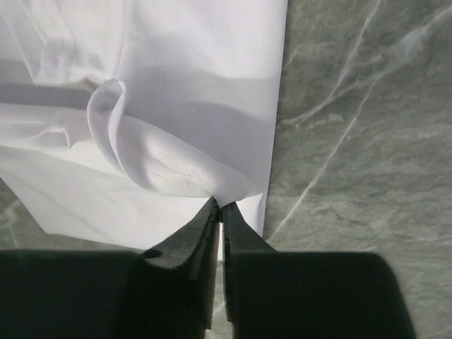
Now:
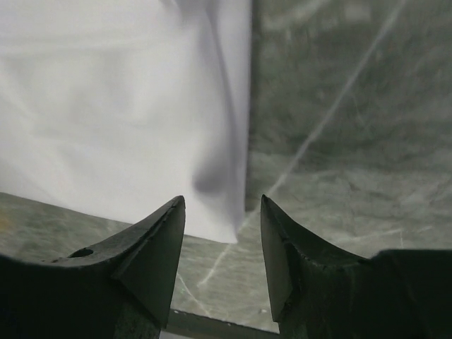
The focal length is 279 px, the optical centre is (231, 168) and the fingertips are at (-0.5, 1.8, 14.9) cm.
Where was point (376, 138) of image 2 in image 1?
[351, 184]
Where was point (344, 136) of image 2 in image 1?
[331, 183]
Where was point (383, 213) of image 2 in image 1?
[360, 235]
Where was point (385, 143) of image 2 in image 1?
[357, 187]
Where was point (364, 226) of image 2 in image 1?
[348, 246]
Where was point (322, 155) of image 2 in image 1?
[317, 196]
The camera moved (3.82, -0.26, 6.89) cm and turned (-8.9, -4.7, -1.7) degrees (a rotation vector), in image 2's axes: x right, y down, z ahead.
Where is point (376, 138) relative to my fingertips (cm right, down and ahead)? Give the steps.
Same point in image 1: (351, 184)
Lens distortion: small
Without the rotation = (351, 184) rotated by (8.9, 4.7, 1.7) degrees = (380, 144)
Parallax in y = 144 − 138 = 6 px, too small to triangulate
Estimated depth ≈ 13.1 cm
Right of the camera = (x − centre x) × depth ÷ focal length = (376 − 231) × 13.1 ÷ 279 = 6.8 cm
Down from the camera = (y − centre y) × depth ÷ focal length = (138 − 168) × 13.1 ÷ 279 = -1.4 cm
Offset = (right, down, depth) − fingertips = (6.8, -1.4, 13.1) − (-0.5, 1.8, 14.9) = (7.3, -3.2, -1.8) cm
Is that point where the fingertips would close? no
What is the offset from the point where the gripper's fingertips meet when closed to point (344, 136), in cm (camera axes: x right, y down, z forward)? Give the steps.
Same point in image 1: (331, 183)
Lens distortion: small
Without the rotation = (331, 183) rotated by (8.9, 4.7, 1.7) degrees = (358, 143)
Parallax in x = 358 − 344 = 14 px
Pixels from centre = 358 − 231 = 127 px
Depth = (focal length × move right − pixels from centre × move ahead) ÷ parallax = (279 × 3.82 − 127 × 6.89) ÷ 14 = (1065.78 − 875.03) ÷ 14 = 190.75 ÷ 14 = 13.6 cm
Right of the camera = (x − centre x) × depth ÷ focal length = (344 − 231) × 13.6 ÷ 279 = 5.5 cm
Down from the camera = (y − centre y) × depth ÷ focal length = (136 − 168) × 13.6 ÷ 279 = -1.6 cm
Offset = (right, down, depth) − fingertips = (5.5, -1.6, 13.6) − (-0.5, 1.8, 14.9) = (6.0, -3.4, -1.3) cm
Is that point where the fingertips would close? no
